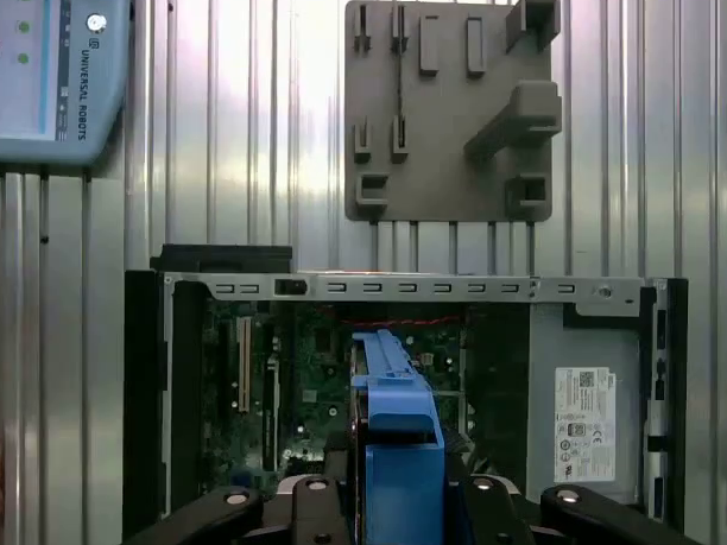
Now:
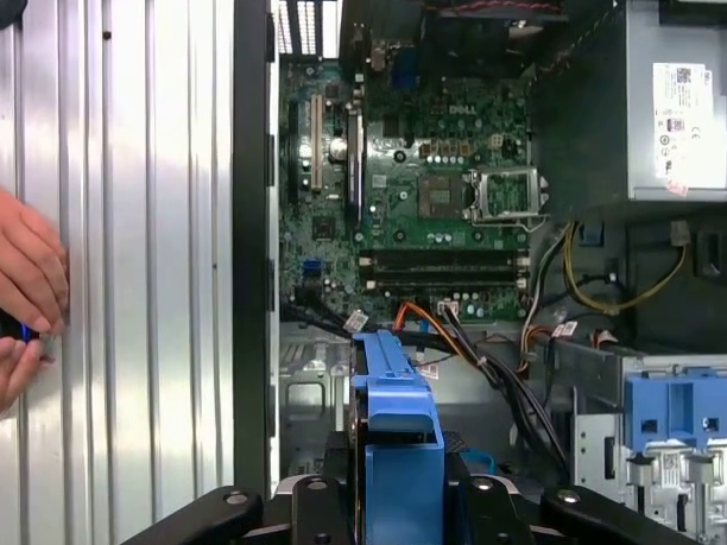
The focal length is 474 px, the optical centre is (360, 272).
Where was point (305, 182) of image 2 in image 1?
[234, 403]
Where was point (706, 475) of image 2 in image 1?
out of view
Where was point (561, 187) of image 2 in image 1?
[484, 425]
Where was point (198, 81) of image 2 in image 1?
hidden
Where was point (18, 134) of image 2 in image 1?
out of view
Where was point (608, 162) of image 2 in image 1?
[515, 448]
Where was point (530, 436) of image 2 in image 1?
out of view
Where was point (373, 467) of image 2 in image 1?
moved
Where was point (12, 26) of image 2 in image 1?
out of view
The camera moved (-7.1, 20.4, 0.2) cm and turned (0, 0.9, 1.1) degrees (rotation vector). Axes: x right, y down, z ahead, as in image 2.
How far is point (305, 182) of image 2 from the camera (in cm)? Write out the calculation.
Same point in image 1: (234, 403)
Lens distortion: small
Corrected for the turn = (234, 403) rotated by (0, -0.9, -1.1) degrees = (229, 406)
Disparity in y = 406 − 182 = 224 px
Pixels from centre = 406 − 272 = 134 px
Depth = (focal length × move down − pixels from centre × move ahead) ÷ disparity = (474 × 20.4 − 134 × 0.2) ÷ 224 = (9669.6 − 26.8) ÷ 224 = 9642.8 ÷ 224 = 43.0 cm
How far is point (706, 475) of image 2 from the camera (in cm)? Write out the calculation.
Same point in image 1: out of view, so can't triangulate
Depth ≈ 31.0 cm
